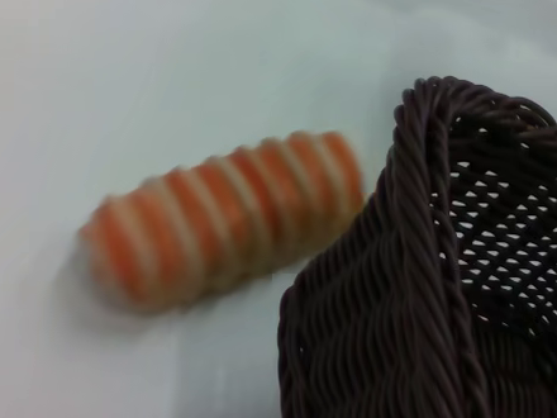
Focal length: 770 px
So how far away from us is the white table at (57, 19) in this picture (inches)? 19.6 in
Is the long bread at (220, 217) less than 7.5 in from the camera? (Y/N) N
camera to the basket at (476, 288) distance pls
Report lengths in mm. 384 mm
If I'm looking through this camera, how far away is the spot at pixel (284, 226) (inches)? 16.0 in
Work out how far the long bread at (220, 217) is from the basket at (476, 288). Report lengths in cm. 13.1 cm
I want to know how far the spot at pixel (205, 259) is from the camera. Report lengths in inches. 15.2 in
